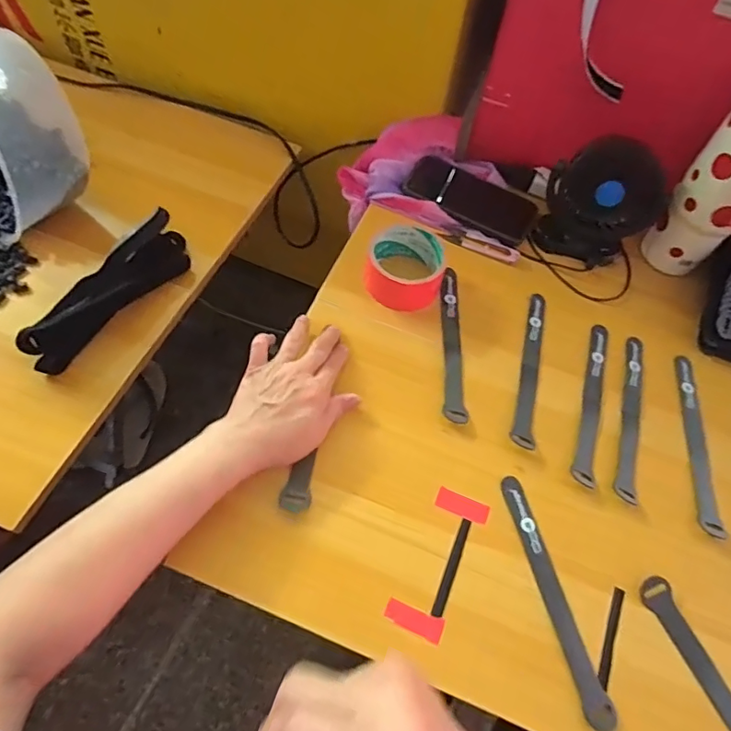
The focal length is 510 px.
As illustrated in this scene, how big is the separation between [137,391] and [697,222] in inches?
39.65

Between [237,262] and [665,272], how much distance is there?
811 mm

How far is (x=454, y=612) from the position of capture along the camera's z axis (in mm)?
425

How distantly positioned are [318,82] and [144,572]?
2.620ft

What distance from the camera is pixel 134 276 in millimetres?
595

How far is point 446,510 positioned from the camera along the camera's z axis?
0.464 metres

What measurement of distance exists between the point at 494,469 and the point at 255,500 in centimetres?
22.2

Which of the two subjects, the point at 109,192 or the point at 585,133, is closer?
the point at 585,133

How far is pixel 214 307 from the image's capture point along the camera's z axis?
1129 mm

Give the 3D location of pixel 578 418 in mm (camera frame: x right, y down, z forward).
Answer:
(217, 54, 515)

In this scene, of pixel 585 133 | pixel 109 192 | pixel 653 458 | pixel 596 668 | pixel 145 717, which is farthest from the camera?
pixel 145 717

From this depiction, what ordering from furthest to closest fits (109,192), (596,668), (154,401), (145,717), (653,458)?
1. (154,401)
2. (145,717)
3. (109,192)
4. (653,458)
5. (596,668)

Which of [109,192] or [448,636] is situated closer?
[448,636]

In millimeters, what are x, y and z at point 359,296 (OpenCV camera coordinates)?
(-6, -77, 572)

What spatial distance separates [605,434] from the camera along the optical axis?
1.667 feet

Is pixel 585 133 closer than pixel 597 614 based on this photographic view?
No

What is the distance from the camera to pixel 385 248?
1.911 feet

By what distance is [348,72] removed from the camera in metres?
0.854

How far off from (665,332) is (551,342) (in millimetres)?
146

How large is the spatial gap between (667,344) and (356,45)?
0.664m

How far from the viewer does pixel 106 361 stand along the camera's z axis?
60.6cm

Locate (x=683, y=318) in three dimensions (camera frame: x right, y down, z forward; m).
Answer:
(0.381, -0.057, 0.599)

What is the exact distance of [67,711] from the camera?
2.720 ft
